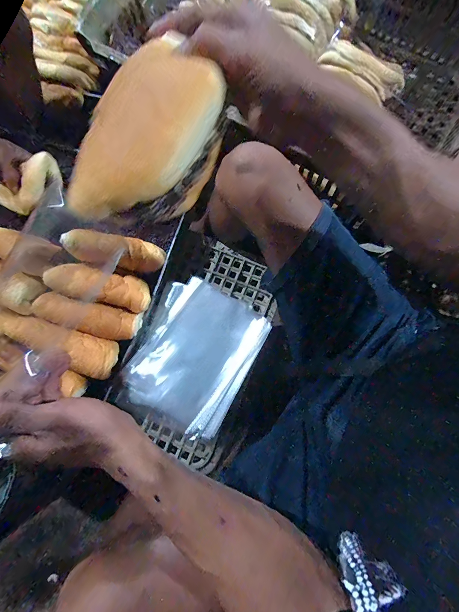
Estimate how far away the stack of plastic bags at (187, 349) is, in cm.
49.4
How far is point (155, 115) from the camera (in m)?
0.172
